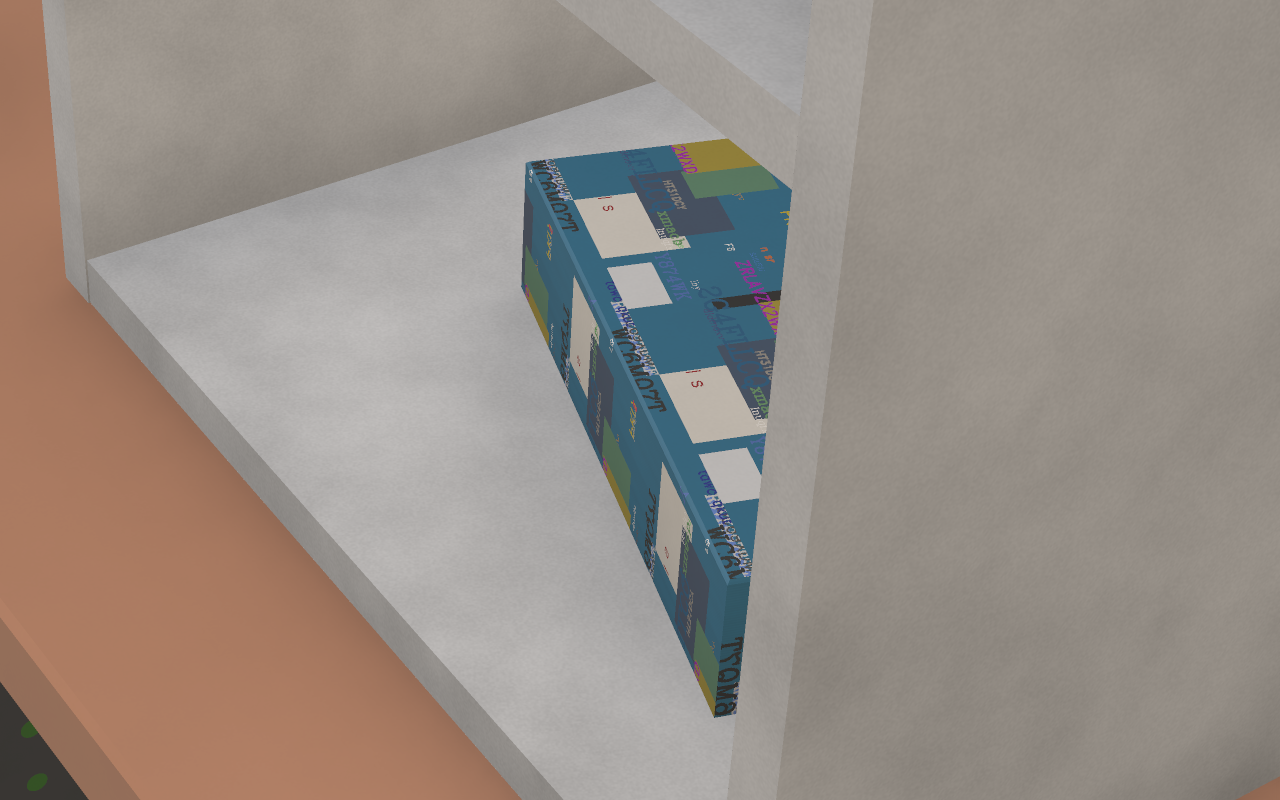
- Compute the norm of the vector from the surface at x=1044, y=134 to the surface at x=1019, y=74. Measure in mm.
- 15 millimetres
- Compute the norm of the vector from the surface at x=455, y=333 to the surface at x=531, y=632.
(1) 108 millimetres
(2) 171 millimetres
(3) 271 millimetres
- (1) 108 millimetres
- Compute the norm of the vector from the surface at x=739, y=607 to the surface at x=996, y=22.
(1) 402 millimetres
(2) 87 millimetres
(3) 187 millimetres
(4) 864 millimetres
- (3) 187 millimetres
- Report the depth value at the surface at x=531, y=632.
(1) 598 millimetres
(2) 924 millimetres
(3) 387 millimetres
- (1) 598 millimetres
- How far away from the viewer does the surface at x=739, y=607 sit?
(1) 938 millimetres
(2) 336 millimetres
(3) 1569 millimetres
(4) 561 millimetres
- (4) 561 millimetres
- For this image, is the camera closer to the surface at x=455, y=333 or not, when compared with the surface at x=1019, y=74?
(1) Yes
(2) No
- (2) No
